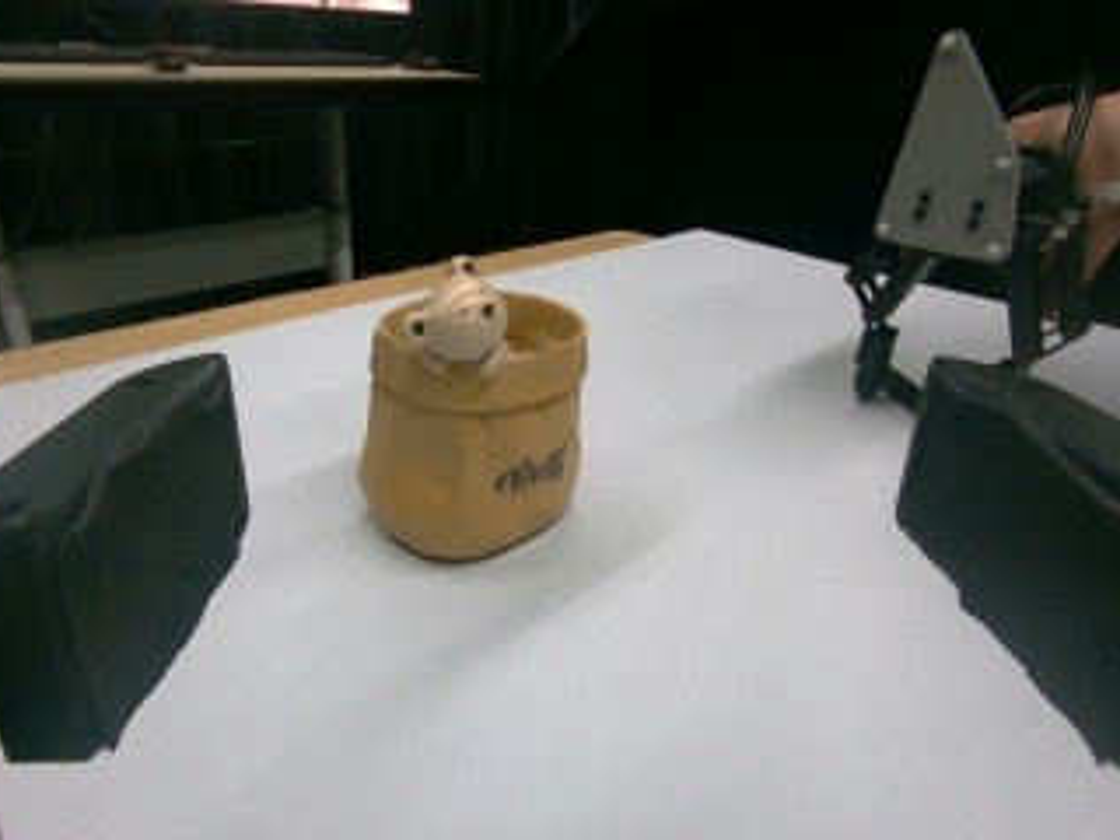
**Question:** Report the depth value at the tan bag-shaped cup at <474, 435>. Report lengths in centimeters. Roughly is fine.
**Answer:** That's 25 cm.

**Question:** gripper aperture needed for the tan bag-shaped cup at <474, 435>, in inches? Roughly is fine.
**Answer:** Best guess: 3 in.

